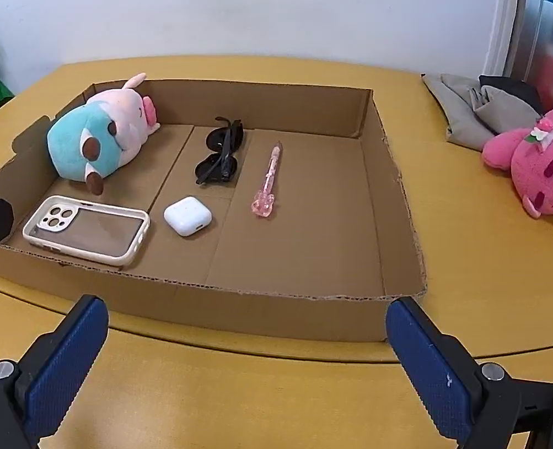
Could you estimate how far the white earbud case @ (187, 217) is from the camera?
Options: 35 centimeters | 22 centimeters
35 centimeters
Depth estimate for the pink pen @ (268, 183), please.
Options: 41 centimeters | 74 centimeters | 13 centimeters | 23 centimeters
41 centimeters
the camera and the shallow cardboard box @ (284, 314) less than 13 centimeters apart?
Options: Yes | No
No
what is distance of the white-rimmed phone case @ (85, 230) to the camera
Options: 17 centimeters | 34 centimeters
34 centimeters
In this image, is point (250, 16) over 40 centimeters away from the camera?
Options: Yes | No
Yes
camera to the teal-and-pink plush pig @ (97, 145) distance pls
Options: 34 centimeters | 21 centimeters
34 centimeters
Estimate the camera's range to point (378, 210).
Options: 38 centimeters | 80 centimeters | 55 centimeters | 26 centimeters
38 centimeters
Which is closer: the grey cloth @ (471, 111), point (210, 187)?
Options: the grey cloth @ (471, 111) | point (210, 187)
point (210, 187)
